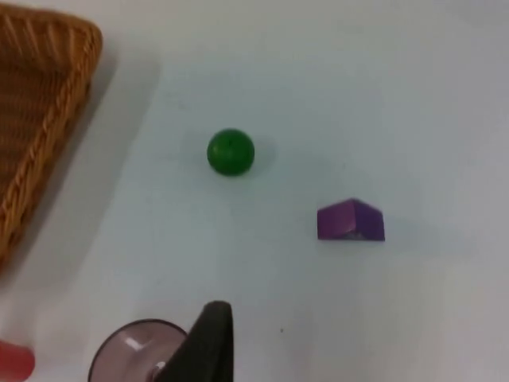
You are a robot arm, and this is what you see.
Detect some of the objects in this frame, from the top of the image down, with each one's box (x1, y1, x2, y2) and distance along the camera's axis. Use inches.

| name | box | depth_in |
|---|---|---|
| brown wicker basket | [0, 4, 102, 269] | 19.6 |
| green ball | [207, 129, 254, 176] | 17.2 |
| purple triangular block | [317, 199, 385, 241] | 16.1 |

